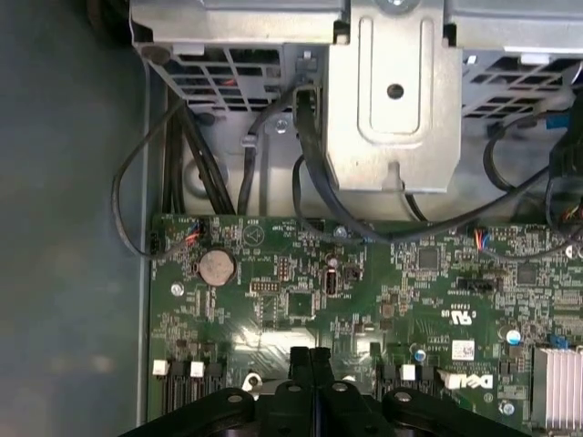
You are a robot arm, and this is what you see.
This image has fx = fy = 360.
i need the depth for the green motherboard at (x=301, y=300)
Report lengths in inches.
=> 8.3 inches.
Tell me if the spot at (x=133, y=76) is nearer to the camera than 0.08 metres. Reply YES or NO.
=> NO.
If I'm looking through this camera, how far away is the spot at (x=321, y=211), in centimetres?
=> 22.1 centimetres.
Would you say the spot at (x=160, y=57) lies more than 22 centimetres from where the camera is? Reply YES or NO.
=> NO.
